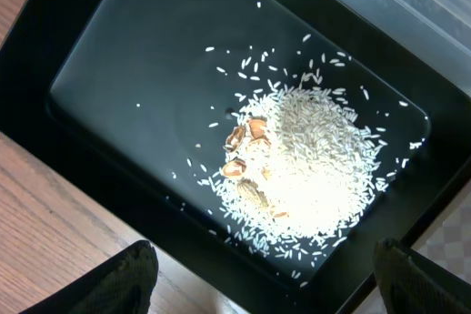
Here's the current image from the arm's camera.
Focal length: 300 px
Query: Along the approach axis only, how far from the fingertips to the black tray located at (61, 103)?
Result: 14.7 centimetres
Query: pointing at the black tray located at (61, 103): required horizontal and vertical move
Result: left by 15.4 centimetres; up by 0.6 centimetres
